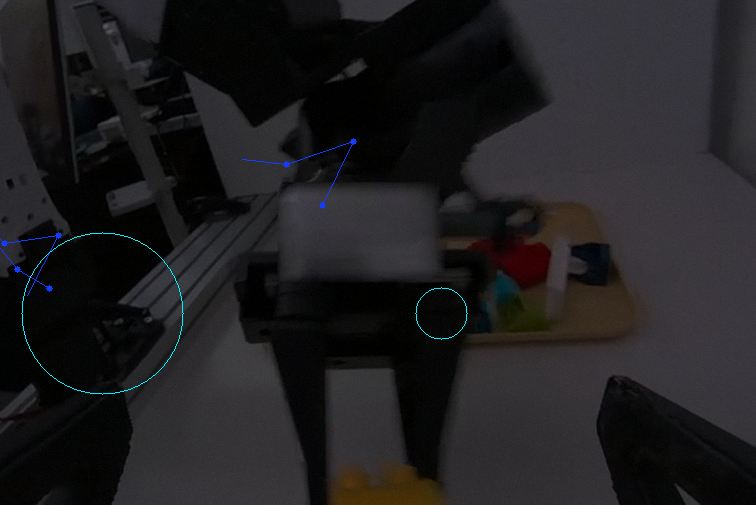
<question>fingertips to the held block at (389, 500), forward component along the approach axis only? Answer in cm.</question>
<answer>around 2 centimeters</answer>
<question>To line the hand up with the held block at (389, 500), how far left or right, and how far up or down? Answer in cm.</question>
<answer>right: 1 centimeter, down: 6 centimeters</answer>
